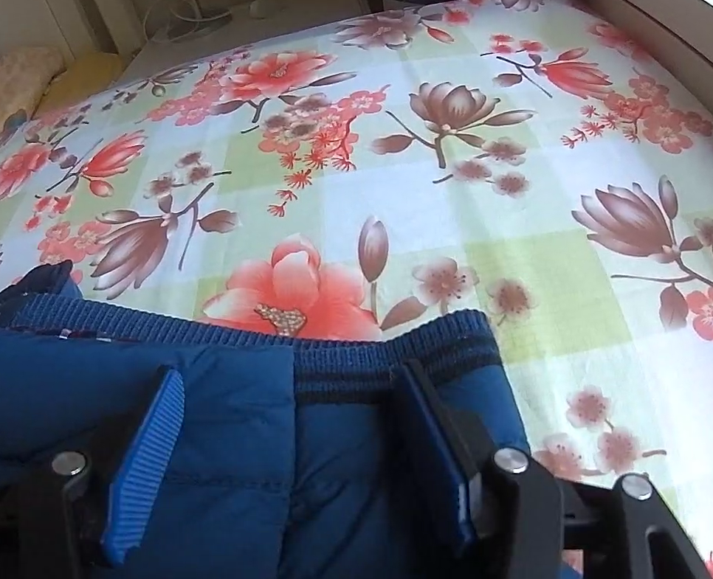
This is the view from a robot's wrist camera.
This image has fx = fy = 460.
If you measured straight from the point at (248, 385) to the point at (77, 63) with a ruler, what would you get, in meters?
1.166 m

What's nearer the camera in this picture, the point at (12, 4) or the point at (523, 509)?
The point at (523, 509)

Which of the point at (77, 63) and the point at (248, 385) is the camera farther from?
The point at (77, 63)

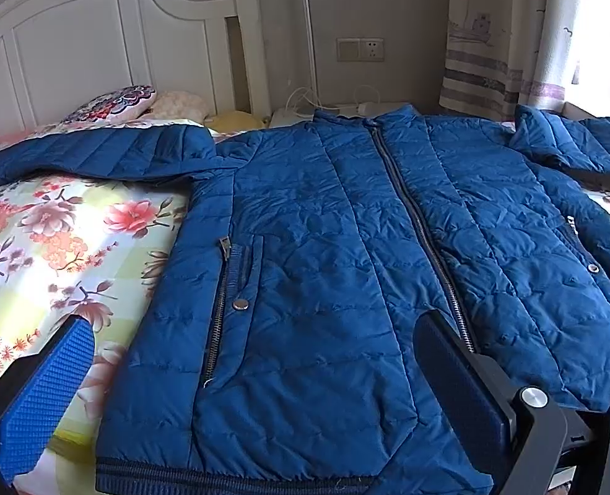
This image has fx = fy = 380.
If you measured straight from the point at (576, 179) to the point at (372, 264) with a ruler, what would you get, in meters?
0.379 m

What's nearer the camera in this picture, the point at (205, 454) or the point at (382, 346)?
The point at (205, 454)

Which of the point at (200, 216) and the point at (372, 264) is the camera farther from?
The point at (200, 216)

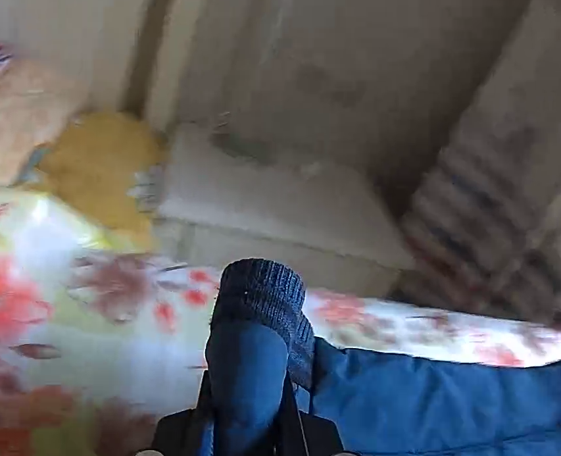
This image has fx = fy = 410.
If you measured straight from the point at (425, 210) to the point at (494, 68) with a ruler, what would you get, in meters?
0.391 m

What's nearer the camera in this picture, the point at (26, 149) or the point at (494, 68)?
The point at (26, 149)

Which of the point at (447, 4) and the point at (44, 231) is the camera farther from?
The point at (447, 4)

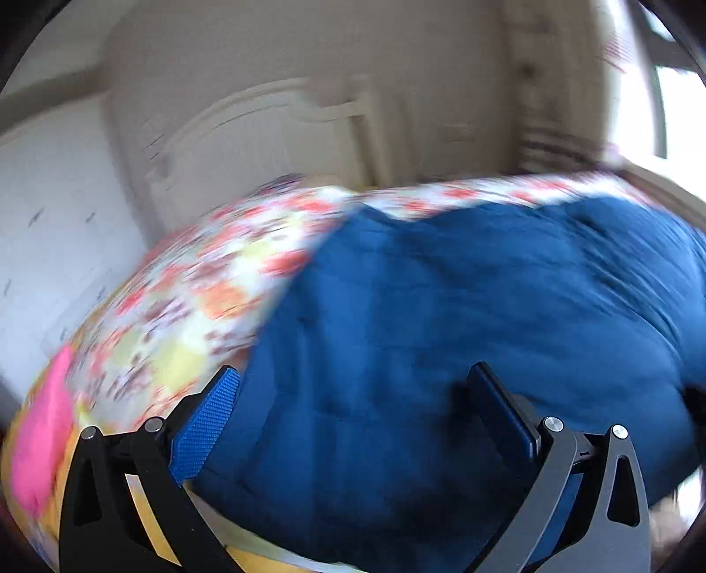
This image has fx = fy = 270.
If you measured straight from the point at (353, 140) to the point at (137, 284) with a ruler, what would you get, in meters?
1.102 m

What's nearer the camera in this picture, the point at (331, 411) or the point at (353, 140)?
The point at (331, 411)

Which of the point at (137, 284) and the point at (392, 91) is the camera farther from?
The point at (392, 91)

